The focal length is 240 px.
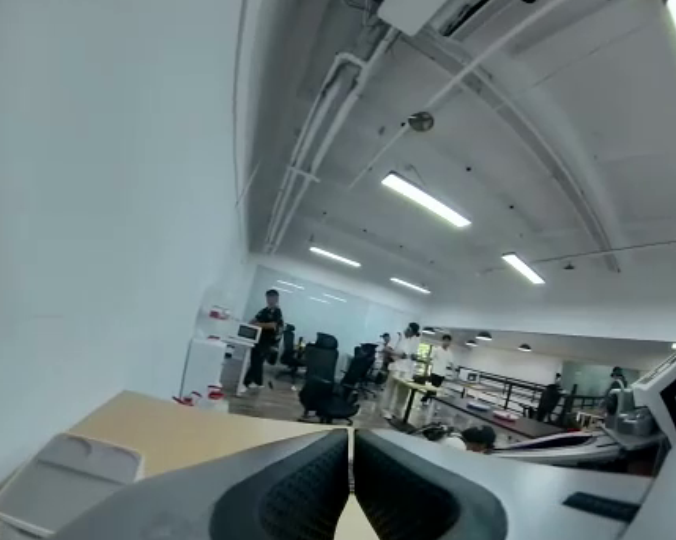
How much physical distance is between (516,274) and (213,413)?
5.749 metres

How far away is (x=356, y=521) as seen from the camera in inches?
13.80

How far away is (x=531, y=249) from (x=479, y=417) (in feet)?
11.989

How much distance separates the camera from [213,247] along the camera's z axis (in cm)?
179.9

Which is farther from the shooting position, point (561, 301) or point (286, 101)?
point (561, 301)

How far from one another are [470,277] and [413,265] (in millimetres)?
1321

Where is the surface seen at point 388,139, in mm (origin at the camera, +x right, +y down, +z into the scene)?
(590, -1596, 2758)

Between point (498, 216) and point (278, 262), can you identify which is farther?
point (278, 262)

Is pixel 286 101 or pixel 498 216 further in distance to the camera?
pixel 498 216

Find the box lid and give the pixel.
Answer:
(70, 484)

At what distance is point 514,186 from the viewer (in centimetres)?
272.6

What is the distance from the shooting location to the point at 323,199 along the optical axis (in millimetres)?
4618

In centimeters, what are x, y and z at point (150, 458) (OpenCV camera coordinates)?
(-46.6, 43.2, 37.5)

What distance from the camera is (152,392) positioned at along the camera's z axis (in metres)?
0.962

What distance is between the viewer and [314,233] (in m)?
5.175

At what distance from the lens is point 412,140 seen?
2725 mm

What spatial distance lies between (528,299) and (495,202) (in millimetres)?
2493

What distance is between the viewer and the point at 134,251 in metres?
0.648
